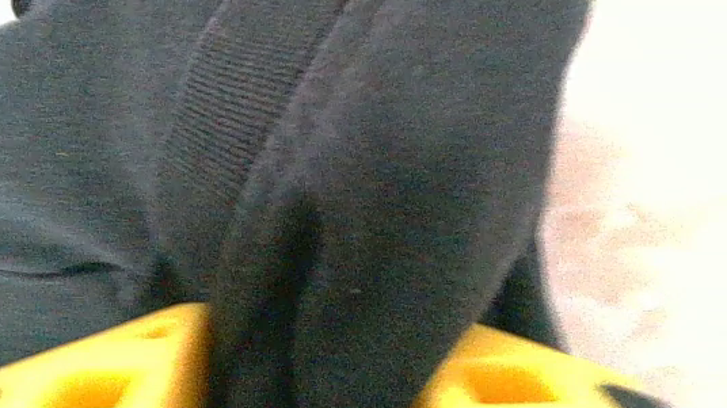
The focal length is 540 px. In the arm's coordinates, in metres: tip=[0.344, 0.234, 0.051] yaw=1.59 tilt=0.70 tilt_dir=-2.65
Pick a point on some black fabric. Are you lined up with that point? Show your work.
Black fabric: pixel (270, 103)
Going straight down, the gripper lands at: (299, 332)
Error right in the image ≈ -0.001 m
Error up in the image ≈ 0.039 m
Image right, in the arm's axes = (cos(yaw), sin(yaw)) = (cos(1.59), sin(1.59)) = (-0.019, 1.000)
Image up, in the arm's axes = (-sin(yaw), cos(yaw)) = (-1.000, -0.019)
Move = error right · image right + error up · image up = -0.001 · (-0.019, 1.000) + 0.039 · (-1.000, -0.019) = (-0.039, -0.002) m
Target = tip + move = (0.344, 0.234) + (-0.039, -0.002) = (0.305, 0.232) m
Distance to move = √((-0.039)² + (-0.002)²) = 0.039 m
Lined up (within 0.02 m)? 0.039 ≥ 0.02, so no
